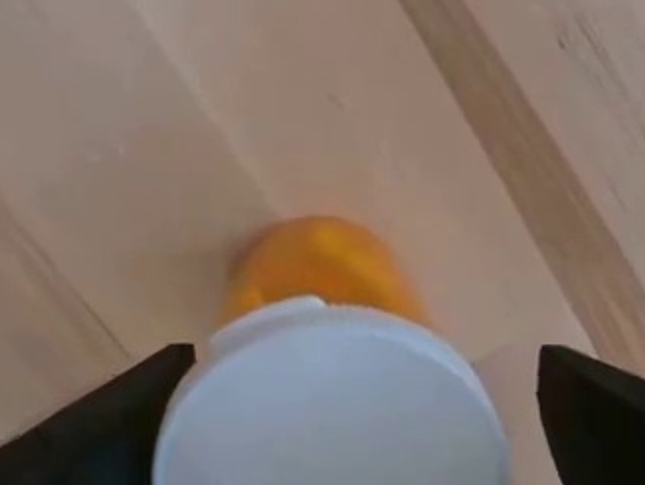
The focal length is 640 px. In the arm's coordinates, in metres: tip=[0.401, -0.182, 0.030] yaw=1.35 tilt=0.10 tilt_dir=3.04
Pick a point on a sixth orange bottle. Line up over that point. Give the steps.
Sixth orange bottle: at (325, 446)
Where the gripper would land: (379, 366)
Offset right in the picture ≈ -0.008 m
Offset up in the picture ≈ 0.005 m (measured in the arm's xy plane; from this camera angle, the point appears below the landing spot)
Picture right, in the arm's axes = (cos(yaw), sin(yaw)) = (cos(1.35), sin(1.35)) = (0.219, 0.976)
Picture up, in the arm's axes = (-sin(yaw), cos(yaw)) = (-0.976, 0.219)
Move = offset right * picture right + offset up * picture up = -0.008 * (0.219, 0.976) + 0.005 * (-0.976, 0.219) = (-0.007, -0.007) m
Target = tip + move = (0.401, -0.182) + (-0.007, -0.007) = (0.394, -0.189) m
Length of the move = sqrt((-0.007)^2 + (-0.007)^2) = 0.010 m
Lined up before the move (within 0.02 m)? 0.010 < 0.02, so yes
